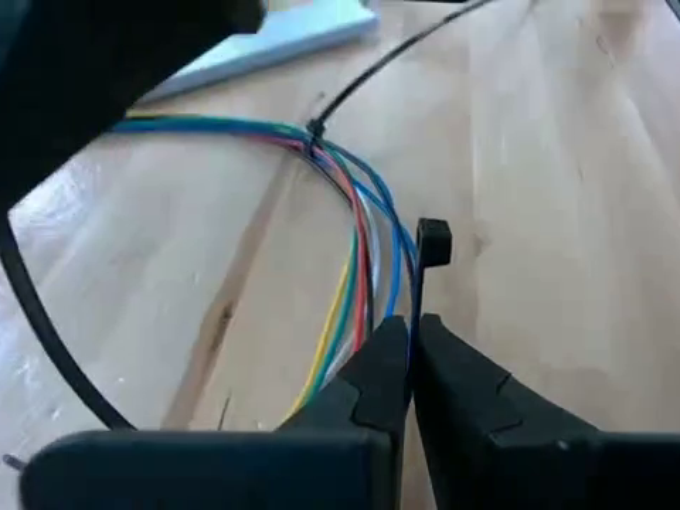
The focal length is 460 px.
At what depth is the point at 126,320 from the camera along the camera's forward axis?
0.590 ft

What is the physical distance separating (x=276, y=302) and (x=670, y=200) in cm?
17.6

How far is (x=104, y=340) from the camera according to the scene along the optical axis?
17.5cm

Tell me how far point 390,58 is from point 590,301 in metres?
0.211

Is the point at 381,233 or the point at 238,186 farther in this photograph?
the point at 238,186

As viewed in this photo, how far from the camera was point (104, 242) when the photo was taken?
0.211 m

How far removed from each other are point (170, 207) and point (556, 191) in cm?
18.0

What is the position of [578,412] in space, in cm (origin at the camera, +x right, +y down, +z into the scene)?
(7.4, 4.9, 13.8)

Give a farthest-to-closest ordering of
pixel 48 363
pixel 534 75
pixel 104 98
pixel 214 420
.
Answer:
pixel 534 75
pixel 48 363
pixel 214 420
pixel 104 98

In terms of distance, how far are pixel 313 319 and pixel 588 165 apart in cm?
15.2

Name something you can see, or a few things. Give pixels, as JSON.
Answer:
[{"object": "cables", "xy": [361, 255]}, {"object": "black zip tie", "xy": [316, 135]}]

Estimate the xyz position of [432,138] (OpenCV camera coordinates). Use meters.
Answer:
(0.049, -0.062, 0.241)

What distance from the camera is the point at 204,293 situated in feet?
0.608

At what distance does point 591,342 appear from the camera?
15.3cm

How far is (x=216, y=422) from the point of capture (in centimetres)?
14.9

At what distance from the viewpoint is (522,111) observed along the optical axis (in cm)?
24.9

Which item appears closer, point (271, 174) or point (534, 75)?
point (271, 174)

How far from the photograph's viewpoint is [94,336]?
0.177m
